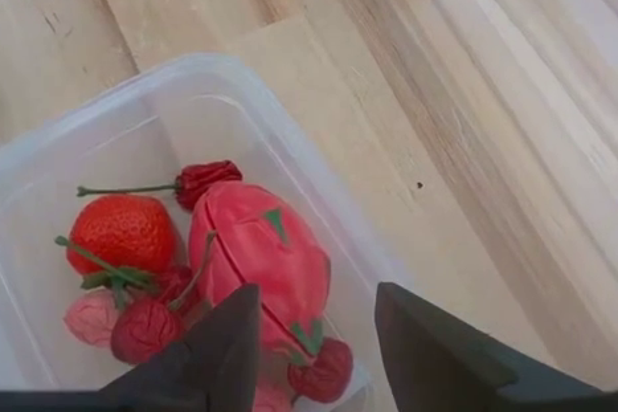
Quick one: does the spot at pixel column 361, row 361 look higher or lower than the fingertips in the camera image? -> lower
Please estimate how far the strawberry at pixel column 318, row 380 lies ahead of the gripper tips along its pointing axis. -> 3.1 centimetres
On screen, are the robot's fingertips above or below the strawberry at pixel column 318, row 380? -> above
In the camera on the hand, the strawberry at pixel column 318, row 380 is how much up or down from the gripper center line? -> down 5.3 centimetres
